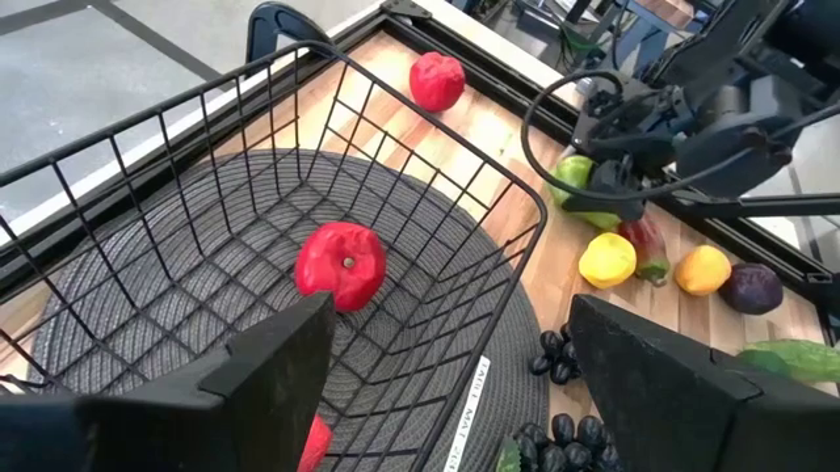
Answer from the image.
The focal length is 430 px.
Measured at the fingertips, my distance to the yellow lemon seen at 607,257 is 37.3 centimeters.
